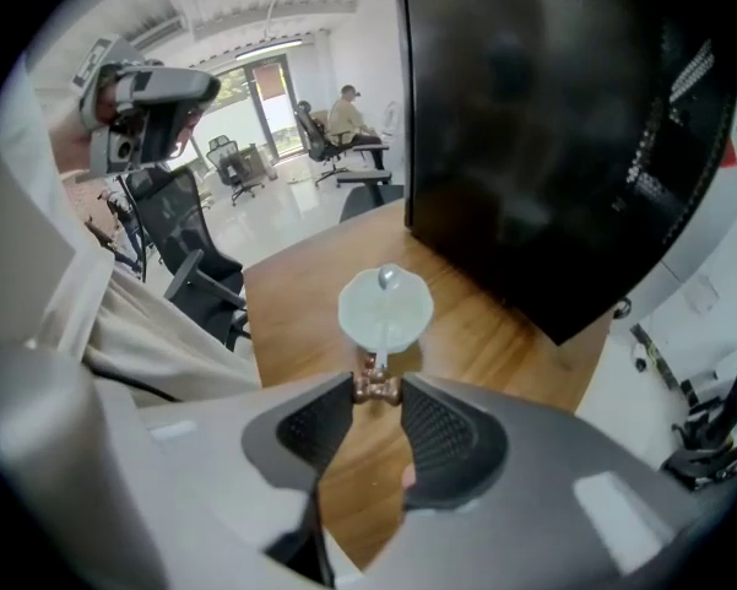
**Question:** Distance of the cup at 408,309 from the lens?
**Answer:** 21 centimeters

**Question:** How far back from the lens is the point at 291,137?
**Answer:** 326 centimeters

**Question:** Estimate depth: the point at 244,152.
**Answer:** 249 centimeters

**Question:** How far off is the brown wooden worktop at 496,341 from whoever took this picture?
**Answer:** 24 centimeters

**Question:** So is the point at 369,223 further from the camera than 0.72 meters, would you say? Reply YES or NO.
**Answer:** NO

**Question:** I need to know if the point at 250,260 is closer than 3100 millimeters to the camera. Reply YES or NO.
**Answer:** YES

